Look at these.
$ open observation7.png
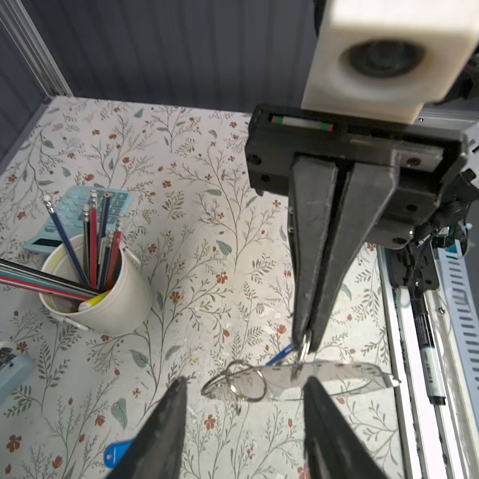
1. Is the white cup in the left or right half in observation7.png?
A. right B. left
B
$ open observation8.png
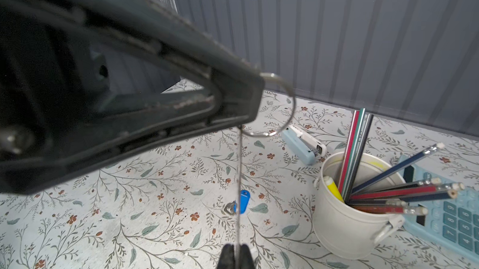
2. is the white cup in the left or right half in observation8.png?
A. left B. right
B
